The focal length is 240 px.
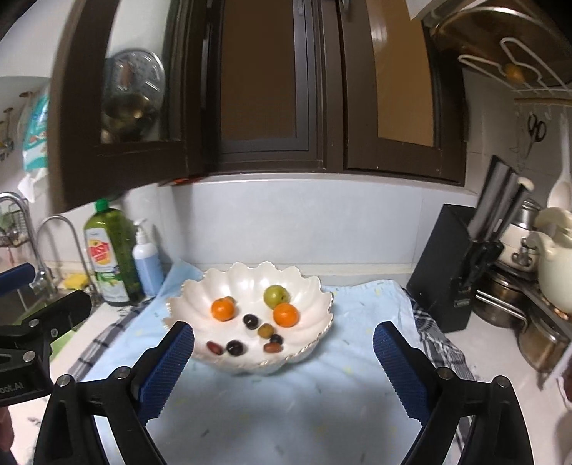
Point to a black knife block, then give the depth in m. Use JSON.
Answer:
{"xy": [453, 266], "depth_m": 0.328}

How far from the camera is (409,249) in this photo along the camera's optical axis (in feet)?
1.686

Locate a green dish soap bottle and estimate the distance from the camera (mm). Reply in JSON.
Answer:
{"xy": [110, 255], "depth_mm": 404}

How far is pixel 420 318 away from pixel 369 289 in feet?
0.430

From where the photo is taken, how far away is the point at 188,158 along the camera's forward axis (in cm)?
44.0

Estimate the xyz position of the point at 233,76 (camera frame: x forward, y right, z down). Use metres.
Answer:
(0.531, -0.140, -0.428)

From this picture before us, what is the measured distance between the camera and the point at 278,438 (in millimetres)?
202

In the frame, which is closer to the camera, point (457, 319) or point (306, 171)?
point (457, 319)

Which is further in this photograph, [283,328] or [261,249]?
[261,249]

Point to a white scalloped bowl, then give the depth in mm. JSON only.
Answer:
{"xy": [311, 293], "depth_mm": 435}

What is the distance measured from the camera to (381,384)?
271 millimetres

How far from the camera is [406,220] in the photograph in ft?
1.610

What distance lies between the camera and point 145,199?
1.578 feet

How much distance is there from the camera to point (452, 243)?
0.336 m

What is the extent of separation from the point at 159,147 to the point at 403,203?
19.77 inches

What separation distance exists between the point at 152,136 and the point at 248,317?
0.423 meters

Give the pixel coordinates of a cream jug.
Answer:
[561, 274]

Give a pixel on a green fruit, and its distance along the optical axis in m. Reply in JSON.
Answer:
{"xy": [275, 296], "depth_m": 0.437}

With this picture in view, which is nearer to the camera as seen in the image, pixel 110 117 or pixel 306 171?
pixel 110 117

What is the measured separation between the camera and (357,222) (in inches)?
19.51

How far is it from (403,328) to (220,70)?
755 millimetres

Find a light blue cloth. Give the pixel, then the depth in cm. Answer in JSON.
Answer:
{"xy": [280, 412], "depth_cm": 23.9}

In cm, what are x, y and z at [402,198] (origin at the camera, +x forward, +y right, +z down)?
(47.5, 25.6, -7.9)
